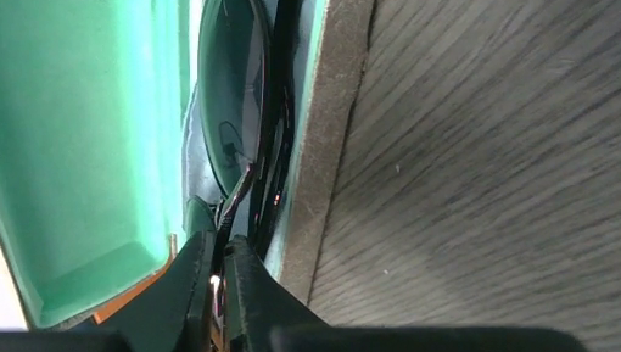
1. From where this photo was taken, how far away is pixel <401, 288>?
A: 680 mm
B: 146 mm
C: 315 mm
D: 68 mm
B: 146 mm
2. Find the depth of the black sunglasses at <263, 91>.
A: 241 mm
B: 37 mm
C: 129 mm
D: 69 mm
C: 129 mm
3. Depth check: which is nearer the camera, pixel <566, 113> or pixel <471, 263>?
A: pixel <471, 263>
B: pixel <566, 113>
B: pixel <566, 113>
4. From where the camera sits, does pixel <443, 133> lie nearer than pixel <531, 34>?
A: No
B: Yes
A: No
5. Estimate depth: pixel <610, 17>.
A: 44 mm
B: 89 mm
B: 89 mm
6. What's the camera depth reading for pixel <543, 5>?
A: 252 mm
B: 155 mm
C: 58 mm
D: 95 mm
D: 95 mm
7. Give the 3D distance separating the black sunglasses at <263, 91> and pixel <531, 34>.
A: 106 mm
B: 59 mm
B: 59 mm
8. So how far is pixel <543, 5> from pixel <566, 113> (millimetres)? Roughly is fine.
19 mm
